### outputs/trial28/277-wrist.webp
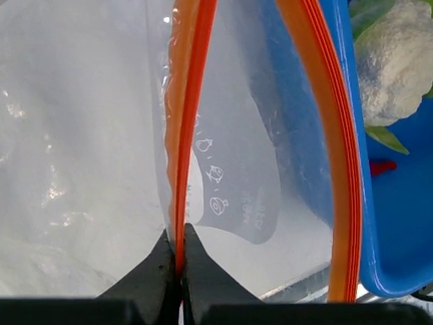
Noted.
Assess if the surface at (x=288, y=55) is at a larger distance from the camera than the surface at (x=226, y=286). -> Yes
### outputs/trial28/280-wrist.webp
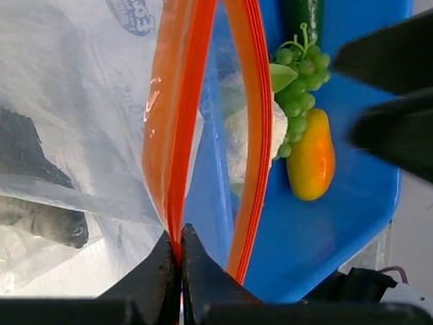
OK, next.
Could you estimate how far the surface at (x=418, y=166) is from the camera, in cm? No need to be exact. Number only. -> 11
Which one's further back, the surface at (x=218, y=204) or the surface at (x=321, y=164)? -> surface at (x=321, y=164)
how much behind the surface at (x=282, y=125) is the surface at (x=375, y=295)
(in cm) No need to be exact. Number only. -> 14
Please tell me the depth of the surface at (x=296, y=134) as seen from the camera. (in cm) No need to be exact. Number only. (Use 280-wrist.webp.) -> 47
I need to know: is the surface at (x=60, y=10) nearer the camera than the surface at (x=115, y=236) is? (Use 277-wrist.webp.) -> Yes
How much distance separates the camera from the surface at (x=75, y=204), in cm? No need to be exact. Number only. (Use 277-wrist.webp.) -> 31
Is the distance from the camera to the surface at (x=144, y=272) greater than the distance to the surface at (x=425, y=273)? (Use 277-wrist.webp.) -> No
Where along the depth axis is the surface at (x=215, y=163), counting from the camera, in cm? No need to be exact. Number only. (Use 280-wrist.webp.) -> 29
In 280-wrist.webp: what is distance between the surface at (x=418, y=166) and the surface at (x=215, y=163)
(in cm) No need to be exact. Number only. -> 18
